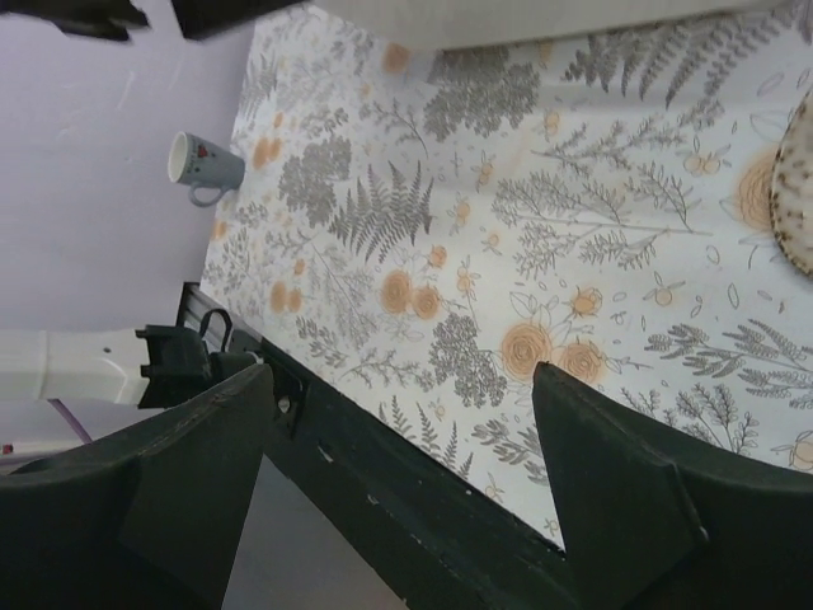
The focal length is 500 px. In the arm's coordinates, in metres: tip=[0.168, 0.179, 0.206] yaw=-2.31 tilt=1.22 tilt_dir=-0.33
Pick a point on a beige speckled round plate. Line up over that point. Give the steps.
Beige speckled round plate: at (792, 183)
Going straight down, the gripper lands at: (661, 385)
Error right in the picture: about 0.072 m
Error up in the picture: about 0.095 m
Picture right, in the arm's axes = (cos(yaw), sin(yaw)) = (cos(-2.31), sin(-2.31)) = (-0.674, -0.739)
Picture up, in the arm's axes = (-sin(yaw), cos(yaw)) = (0.739, -0.674)
Move = error right * picture right + error up * picture up = 0.072 * (-0.674, -0.739) + 0.095 * (0.739, -0.674) = (0.022, -0.117) m
New position = tip + move = (0.168, 0.179) + (0.022, -0.117) = (0.190, 0.062) m
Distance to move = sqrt(0.022^2 + (-0.117)^2) = 0.119 m
Lined up already (within 0.02 m)? 0.119 >= 0.02, so no
